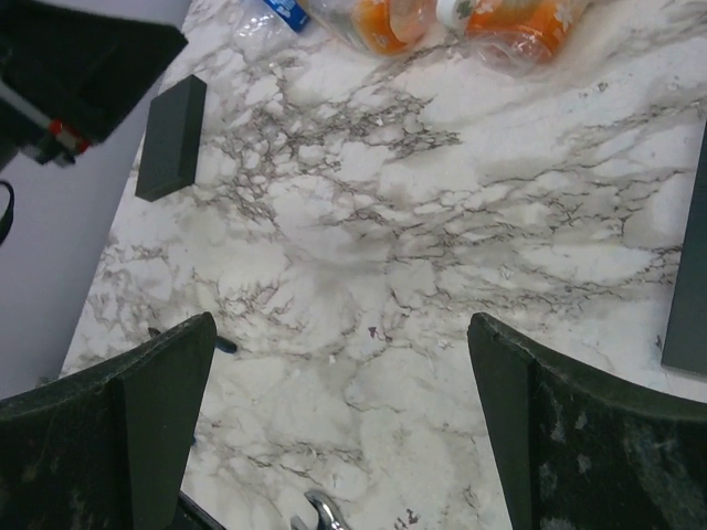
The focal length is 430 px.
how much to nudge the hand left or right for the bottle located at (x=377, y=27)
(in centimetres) It's 2.5 cm to the right.
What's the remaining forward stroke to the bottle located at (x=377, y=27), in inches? About 12.6 in.
